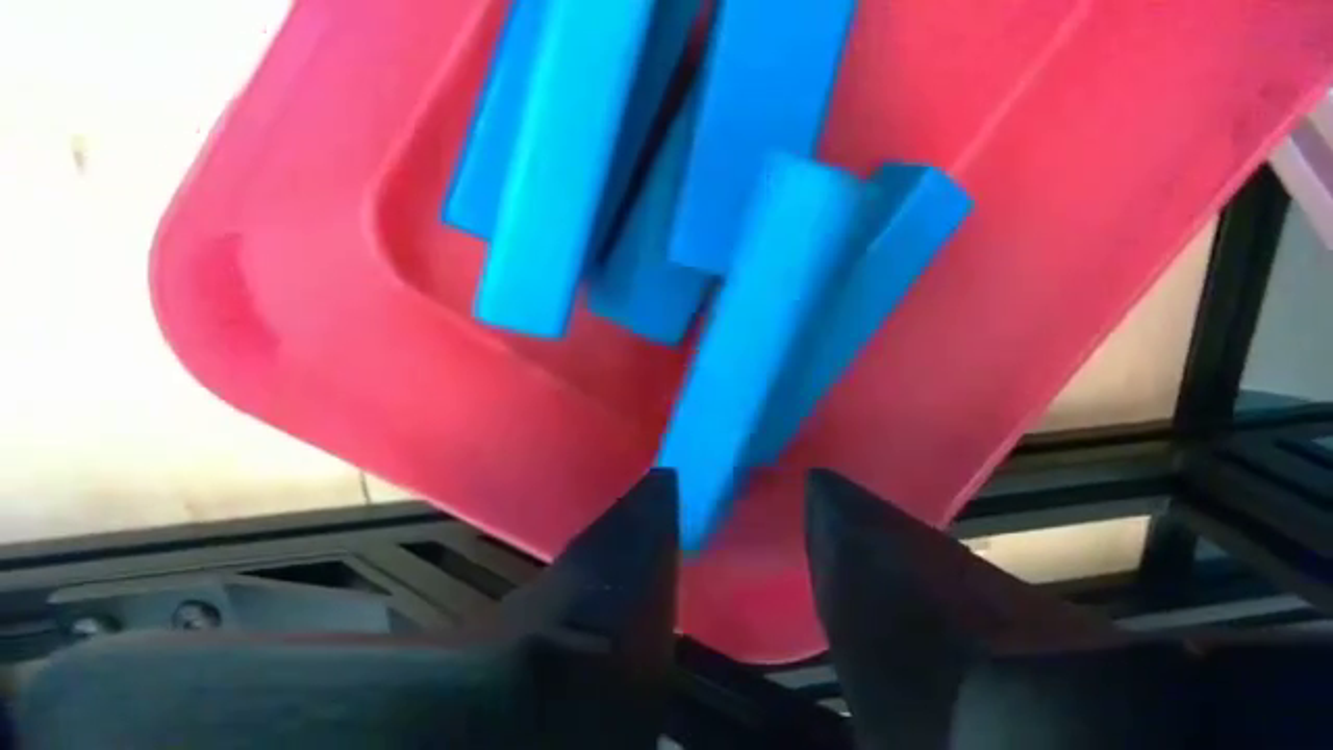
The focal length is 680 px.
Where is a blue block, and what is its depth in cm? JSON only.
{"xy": [775, 55], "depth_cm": 11.4}
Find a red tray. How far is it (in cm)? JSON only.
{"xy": [1098, 107], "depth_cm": 14.0}
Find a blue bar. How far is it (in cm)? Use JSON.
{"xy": [919, 207], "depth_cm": 13.9}
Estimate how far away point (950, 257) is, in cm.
15.4
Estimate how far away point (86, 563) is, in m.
0.155
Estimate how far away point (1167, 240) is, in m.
0.111
